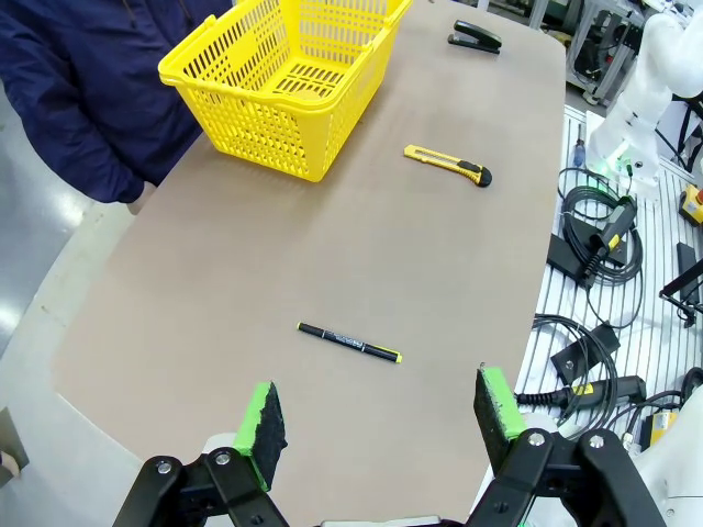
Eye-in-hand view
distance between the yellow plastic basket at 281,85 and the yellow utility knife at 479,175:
39.3 centimeters
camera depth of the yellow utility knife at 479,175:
59.0 centimeters
